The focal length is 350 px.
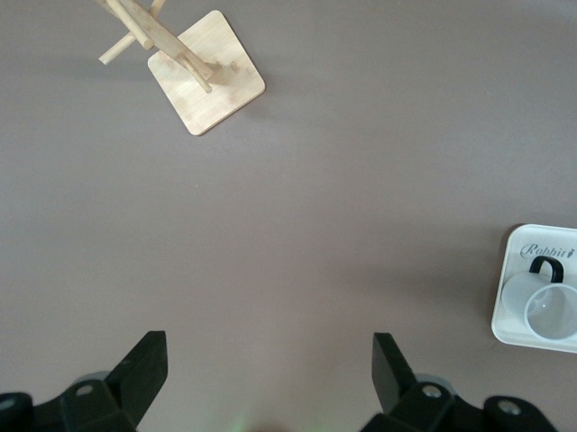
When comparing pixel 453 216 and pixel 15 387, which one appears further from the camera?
pixel 15 387

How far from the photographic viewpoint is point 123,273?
2.269 feet

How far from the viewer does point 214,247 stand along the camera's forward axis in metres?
0.667

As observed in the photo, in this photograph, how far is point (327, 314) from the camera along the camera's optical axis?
2.174ft

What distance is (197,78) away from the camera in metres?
0.475

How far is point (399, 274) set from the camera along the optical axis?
63.9cm

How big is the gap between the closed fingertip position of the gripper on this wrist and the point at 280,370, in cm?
57.4

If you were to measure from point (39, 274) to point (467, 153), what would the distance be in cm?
85.9

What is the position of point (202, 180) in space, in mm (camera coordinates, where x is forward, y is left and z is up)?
(652, 166, 73)

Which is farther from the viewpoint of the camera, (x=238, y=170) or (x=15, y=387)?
(x=15, y=387)

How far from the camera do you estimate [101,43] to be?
635mm

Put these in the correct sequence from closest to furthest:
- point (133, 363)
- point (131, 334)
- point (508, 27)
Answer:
point (133, 363)
point (508, 27)
point (131, 334)

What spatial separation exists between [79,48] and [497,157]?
2.545 feet

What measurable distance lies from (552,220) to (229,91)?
0.607 m

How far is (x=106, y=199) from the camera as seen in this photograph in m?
0.675

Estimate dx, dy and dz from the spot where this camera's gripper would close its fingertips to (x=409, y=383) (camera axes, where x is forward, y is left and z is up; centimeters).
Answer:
(-5.1, -4.9, 0.8)

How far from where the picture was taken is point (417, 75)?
1.937 feet

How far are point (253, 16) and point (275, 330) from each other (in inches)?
22.66

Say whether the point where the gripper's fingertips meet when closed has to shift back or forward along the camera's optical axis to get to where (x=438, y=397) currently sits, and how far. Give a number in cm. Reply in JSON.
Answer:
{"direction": "back", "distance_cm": 6.3}

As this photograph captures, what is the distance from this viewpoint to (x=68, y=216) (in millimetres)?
687

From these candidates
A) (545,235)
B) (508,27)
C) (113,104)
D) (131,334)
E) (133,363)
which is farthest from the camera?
(131,334)

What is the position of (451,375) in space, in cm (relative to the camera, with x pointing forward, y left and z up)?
(65.5, -30.2, -29.6)

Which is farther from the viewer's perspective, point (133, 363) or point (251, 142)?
point (251, 142)

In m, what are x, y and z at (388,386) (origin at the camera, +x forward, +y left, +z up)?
(0.126, -0.035, -0.061)

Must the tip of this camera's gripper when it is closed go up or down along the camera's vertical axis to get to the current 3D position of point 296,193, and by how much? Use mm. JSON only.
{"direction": "up", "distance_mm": 109}

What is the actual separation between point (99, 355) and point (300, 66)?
700mm

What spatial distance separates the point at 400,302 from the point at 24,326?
77.2 centimetres
